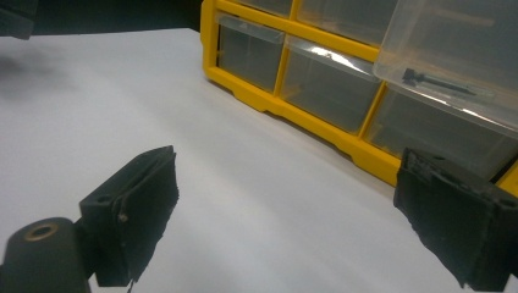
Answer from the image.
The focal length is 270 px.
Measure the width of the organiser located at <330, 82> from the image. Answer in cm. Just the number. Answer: 10.7
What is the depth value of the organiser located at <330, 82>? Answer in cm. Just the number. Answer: 29.6
